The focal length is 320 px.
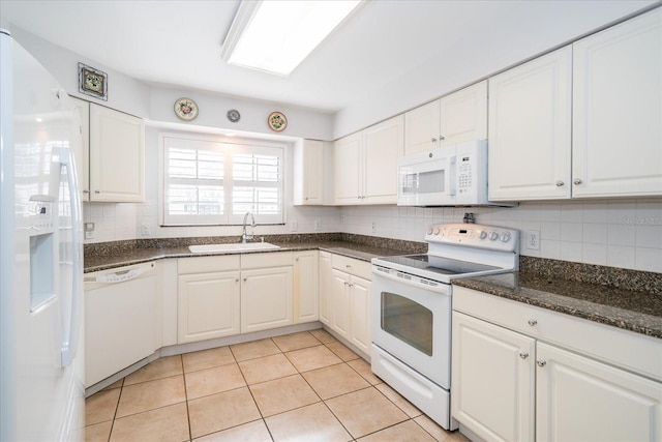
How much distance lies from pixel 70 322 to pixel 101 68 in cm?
220

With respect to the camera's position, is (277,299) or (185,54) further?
(277,299)

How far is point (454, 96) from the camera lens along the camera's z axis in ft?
7.16

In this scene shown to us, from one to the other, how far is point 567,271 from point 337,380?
167cm

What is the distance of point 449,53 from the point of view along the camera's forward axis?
7.22ft

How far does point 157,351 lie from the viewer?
2746 mm

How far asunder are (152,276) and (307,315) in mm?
1489

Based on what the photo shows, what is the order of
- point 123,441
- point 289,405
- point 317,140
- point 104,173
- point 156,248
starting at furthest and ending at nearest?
point 317,140
point 156,248
point 104,173
point 289,405
point 123,441

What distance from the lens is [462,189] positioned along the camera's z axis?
2045 mm

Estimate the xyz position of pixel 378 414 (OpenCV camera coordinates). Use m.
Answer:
(0.29, 1.19, 1.99)

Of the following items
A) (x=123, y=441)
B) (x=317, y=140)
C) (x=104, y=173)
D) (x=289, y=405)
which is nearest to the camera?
(x=123, y=441)

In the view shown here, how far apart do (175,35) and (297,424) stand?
2.51m

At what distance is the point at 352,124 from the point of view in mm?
3363

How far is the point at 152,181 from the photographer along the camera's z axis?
3.21 meters

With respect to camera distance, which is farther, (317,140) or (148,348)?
(317,140)

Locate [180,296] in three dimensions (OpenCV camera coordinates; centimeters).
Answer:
(-130, 65, 280)

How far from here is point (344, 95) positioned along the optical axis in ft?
10.3

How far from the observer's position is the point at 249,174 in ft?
12.0

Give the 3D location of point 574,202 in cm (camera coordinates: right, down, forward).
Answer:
(137, -10, 182)

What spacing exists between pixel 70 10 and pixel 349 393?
2.87m

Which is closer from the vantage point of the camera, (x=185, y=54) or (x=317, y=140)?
(x=185, y=54)

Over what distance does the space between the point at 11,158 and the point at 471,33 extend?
7.59 feet

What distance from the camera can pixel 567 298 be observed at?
4.63 ft
